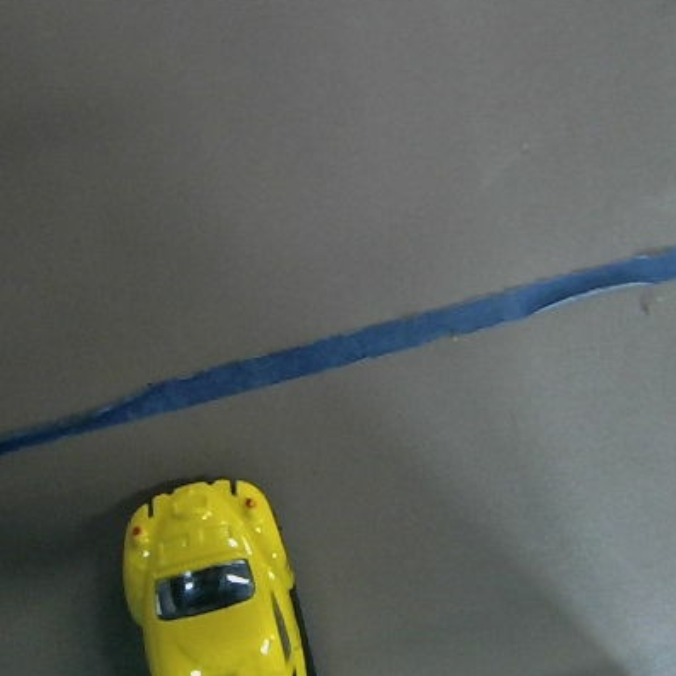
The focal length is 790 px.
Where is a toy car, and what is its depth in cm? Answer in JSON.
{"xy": [206, 572], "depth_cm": 20.8}
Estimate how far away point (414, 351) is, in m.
0.24
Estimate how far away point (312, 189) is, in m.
0.24
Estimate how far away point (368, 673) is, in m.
0.25
